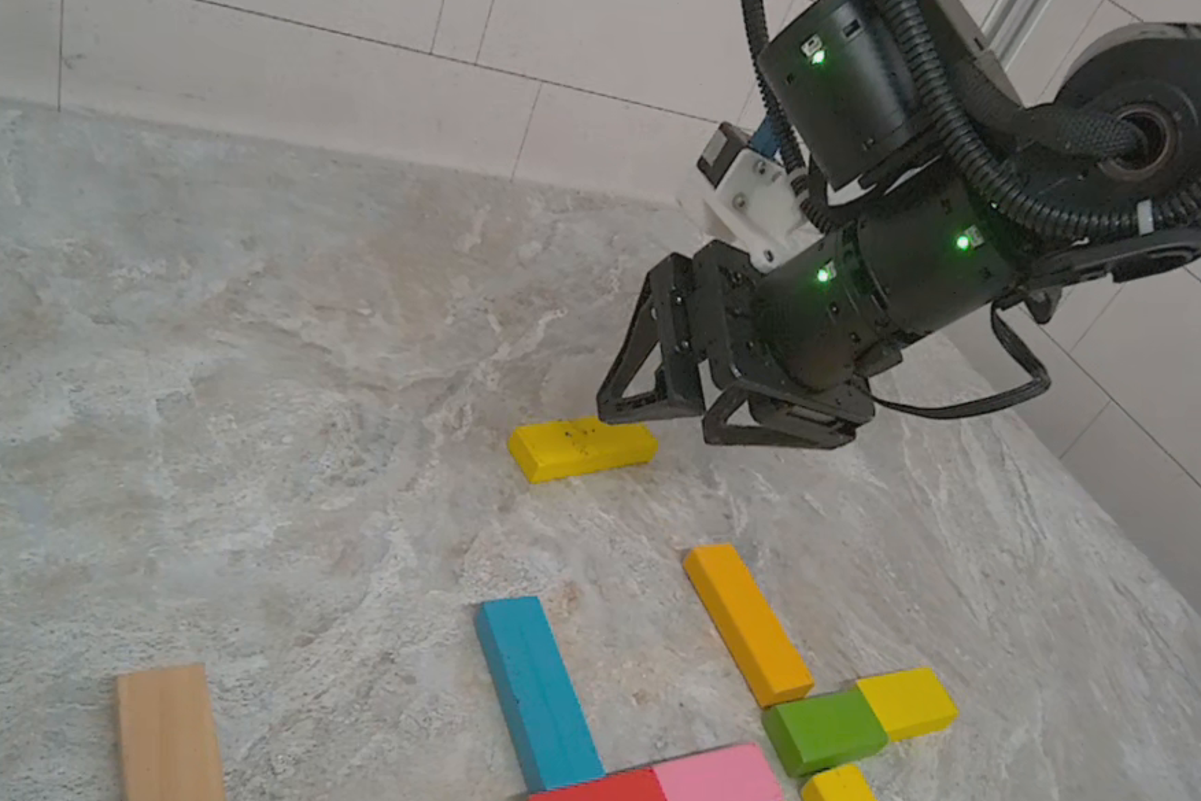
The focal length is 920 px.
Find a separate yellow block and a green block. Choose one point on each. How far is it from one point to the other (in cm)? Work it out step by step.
Separate yellow block: pixel (727, 591), depth ≈ 49.4 cm
Green block: pixel (828, 728), depth ≈ 45.7 cm
Offset in the image plane ≈ 7.5 cm
Depth offset = 49.4 − 45.7 = 3.7 cm
Straight-line distance = √(offset in the image plane² + depth offset²) = √(7.5² + 3.7²) = 8.4 cm
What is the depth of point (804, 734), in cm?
44.7
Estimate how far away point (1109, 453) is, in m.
0.869
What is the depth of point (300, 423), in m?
0.455
